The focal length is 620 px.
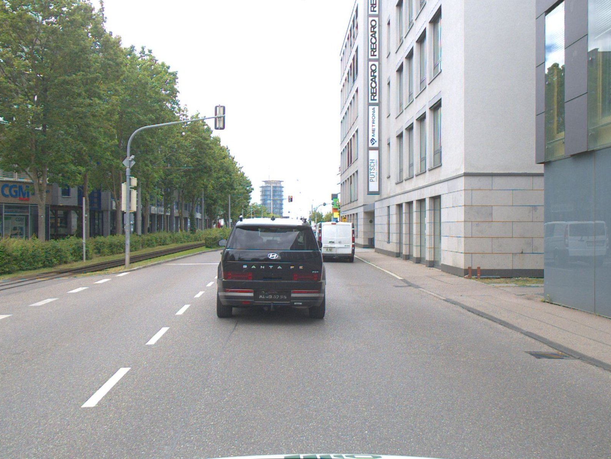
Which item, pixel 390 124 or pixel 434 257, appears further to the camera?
pixel 390 124

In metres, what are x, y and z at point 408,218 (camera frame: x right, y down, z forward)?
(5.18, -0.52, 31.10)

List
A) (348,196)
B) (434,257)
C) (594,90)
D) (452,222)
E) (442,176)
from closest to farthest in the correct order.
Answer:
(594,90) → (452,222) → (442,176) → (434,257) → (348,196)

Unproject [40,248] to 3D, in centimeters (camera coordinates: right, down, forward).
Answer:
(-1123, 76, 2606)

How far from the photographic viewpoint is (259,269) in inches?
377

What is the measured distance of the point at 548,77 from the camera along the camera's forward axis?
13.9 meters

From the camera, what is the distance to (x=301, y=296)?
9.62 metres

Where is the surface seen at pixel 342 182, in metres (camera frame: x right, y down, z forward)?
(4.13, -4.98, 68.70)

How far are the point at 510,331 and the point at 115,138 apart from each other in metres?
40.0

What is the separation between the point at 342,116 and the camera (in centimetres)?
6900

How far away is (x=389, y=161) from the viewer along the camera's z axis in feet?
121

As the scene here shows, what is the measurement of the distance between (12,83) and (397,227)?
792 inches

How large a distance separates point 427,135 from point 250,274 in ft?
59.4

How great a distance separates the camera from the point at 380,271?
948 inches

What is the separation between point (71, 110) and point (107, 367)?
920 inches

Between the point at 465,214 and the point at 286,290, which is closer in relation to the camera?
the point at 286,290

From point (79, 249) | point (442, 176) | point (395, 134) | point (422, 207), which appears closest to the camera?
point (442, 176)

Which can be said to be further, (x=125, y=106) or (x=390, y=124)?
(x=125, y=106)

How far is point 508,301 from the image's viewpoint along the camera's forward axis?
1400 centimetres

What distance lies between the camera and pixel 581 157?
1259 cm

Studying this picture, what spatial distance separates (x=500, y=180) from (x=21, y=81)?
64.6 ft

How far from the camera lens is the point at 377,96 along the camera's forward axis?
3941 cm

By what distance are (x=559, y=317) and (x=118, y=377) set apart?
8146 millimetres
